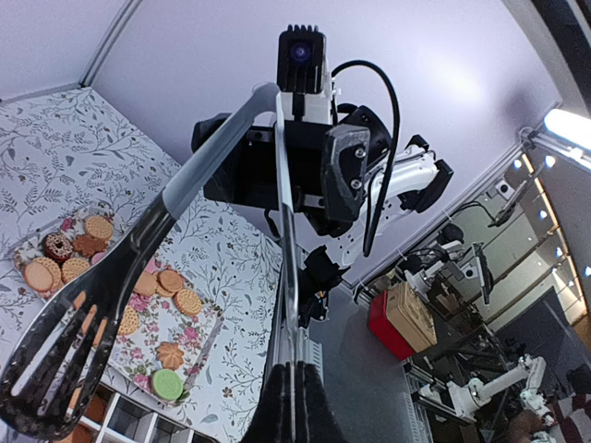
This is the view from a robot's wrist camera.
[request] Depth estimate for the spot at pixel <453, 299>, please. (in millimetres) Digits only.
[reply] 4799
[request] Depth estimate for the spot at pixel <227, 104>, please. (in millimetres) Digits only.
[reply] 737
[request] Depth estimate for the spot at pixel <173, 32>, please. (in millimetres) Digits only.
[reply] 656
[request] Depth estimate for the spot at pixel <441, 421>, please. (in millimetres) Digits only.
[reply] 813
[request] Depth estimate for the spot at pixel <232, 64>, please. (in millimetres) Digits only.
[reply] 692
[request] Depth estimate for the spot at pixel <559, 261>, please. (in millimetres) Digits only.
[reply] 3517
